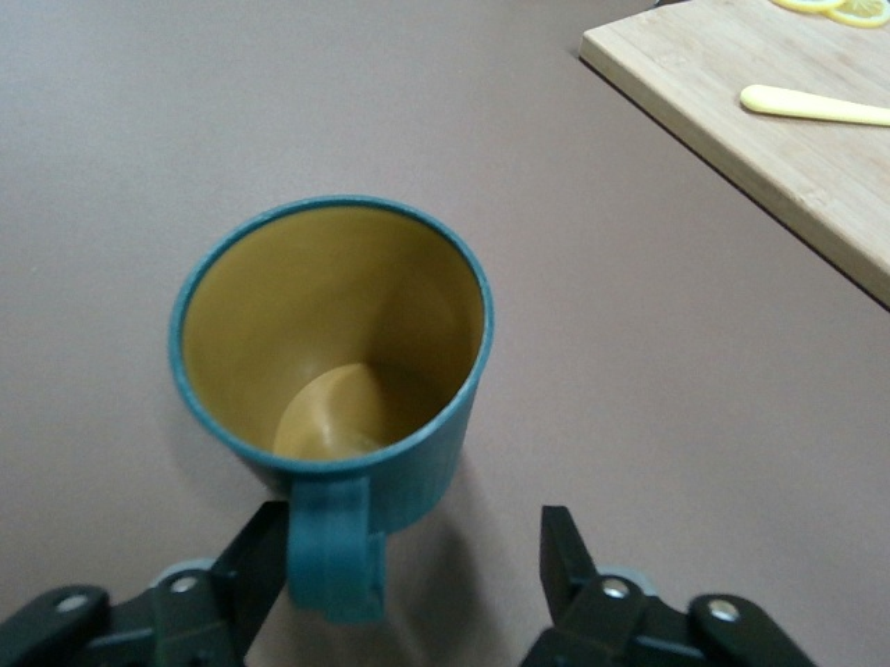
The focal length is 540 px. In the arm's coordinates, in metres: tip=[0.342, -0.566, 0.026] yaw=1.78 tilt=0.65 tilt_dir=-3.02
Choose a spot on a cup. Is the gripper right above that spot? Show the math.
Cup: at (335, 335)
Where the gripper would land: (415, 564)
Gap right in the picture: about -0.033 m
Gap up in the picture: about 0.080 m
Picture right, in the arm's axes = (cos(yaw), sin(yaw)) = (cos(1.78), sin(1.78)) = (-0.208, 0.978)
Picture up, in the arm's axes = (-sin(yaw), cos(yaw)) = (-0.978, -0.208)
Move = gap right * picture right + gap up * picture up = -0.033 * (-0.208, 0.978) + 0.080 * (-0.978, -0.208) = (-0.071, -0.049) m
New position = tip + move = (0.342, -0.566) + (-0.071, -0.049) = (0.271, -0.615) m
Distance to move = sqrt((-0.071)^2 + (-0.049)^2) = 0.086 m
Lined up (within 0.02 m)? 0.086 >= 0.02, so no
